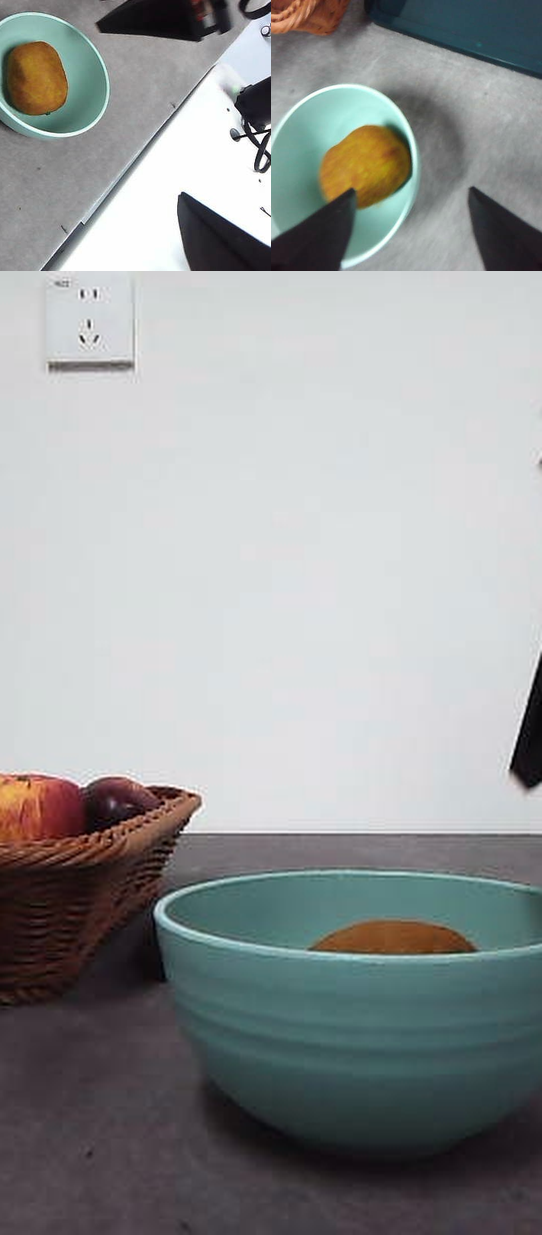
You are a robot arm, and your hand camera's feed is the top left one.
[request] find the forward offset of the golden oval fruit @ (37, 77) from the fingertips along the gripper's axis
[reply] 19.6 cm
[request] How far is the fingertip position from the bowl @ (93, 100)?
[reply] 22.1 cm
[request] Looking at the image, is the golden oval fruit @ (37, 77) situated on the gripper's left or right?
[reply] left
